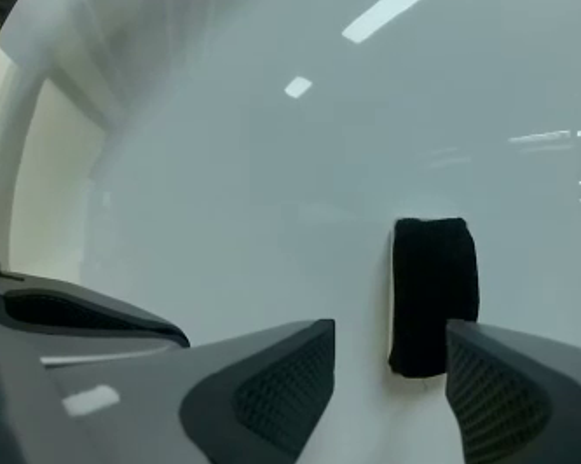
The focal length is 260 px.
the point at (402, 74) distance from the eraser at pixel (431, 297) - 0.19 m
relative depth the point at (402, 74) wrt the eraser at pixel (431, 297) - 0.03 m
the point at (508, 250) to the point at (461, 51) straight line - 0.20 m
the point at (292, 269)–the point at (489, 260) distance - 0.16 m
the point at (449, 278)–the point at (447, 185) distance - 0.08 m
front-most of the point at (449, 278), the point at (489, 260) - The point at (449, 278)
